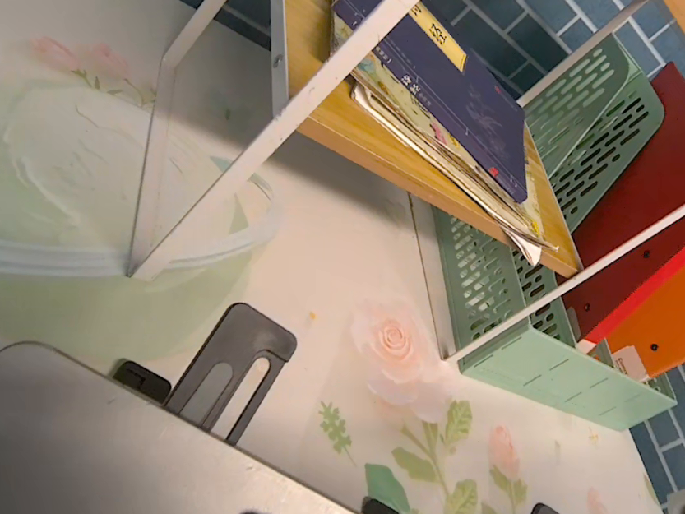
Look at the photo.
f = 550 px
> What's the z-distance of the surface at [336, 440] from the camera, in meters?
0.418 m or so.
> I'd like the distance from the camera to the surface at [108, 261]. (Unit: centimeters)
38.1 cm.
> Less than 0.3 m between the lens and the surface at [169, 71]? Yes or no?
no
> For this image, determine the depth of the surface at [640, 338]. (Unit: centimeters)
Close to 62.1 cm.
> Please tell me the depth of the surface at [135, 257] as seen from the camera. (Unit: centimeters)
Close to 39.4 cm.
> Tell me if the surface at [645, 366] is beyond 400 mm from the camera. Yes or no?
yes
